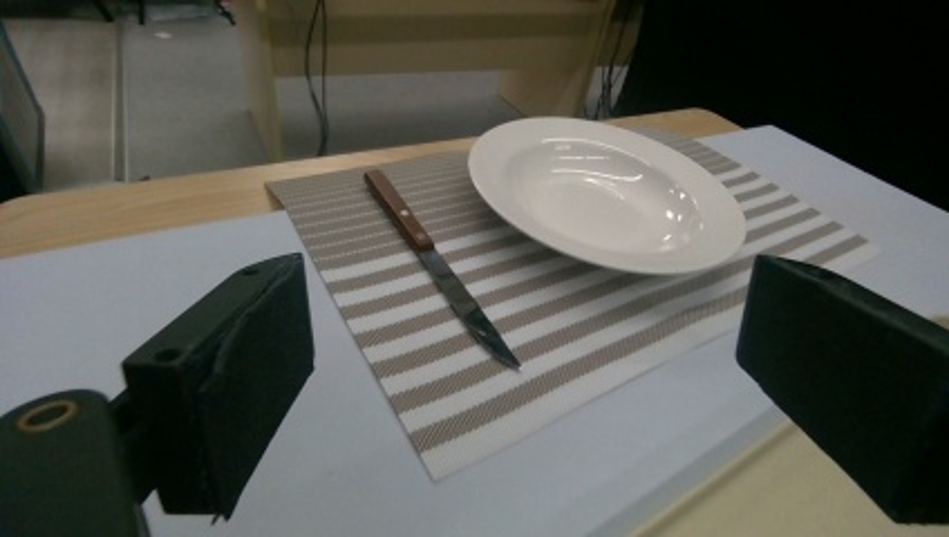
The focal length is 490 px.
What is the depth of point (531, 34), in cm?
163.1
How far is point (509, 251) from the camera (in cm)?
34.7
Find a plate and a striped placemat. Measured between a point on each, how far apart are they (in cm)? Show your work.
Plate: pixel (605, 195), depth ~ 41.3 cm
Striped placemat: pixel (594, 323), depth ~ 30.6 cm
Offset across the image ~ 10.3 cm
Depth offset = 41.3 - 30.6 = 10.7 cm
Distance = sqrt(offset across the image**2 + depth offset**2) = sqrt(10.3**2 + 10.7**2) = 14.9 cm
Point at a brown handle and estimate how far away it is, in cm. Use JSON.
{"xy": [383, 191], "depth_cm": 36.6}
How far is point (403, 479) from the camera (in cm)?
21.4
